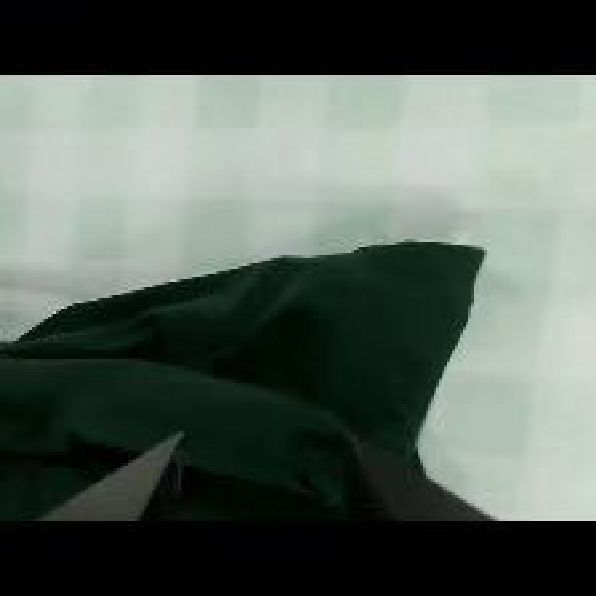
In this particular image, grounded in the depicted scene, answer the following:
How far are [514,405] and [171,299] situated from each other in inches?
6.99

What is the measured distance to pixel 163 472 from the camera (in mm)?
165

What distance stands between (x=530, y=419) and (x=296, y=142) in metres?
0.183

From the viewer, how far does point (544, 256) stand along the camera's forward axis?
285 mm

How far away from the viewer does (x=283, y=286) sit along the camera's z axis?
0.935 feet

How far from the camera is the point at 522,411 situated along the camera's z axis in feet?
0.959

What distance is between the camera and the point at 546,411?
0.947 ft

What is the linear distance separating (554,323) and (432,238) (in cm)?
6.9

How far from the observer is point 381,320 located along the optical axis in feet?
0.894

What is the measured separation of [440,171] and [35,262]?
0.250 metres

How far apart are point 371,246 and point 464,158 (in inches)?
2.37

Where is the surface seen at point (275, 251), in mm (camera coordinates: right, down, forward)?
(9, -43, 332)

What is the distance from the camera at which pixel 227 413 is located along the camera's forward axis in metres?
0.277

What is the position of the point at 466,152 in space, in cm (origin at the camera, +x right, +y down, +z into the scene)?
(10.0, -8.6, 29.4)

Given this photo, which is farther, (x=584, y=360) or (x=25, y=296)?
(x=25, y=296)

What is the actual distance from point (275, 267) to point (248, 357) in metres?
0.045

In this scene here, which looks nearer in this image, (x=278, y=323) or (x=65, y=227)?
(x=278, y=323)

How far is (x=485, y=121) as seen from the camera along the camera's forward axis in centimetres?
29.0

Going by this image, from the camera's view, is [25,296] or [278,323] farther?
[25,296]

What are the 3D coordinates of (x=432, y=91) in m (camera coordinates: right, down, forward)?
(0.085, -0.117, 0.298)

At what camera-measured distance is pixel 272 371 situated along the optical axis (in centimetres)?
28.4
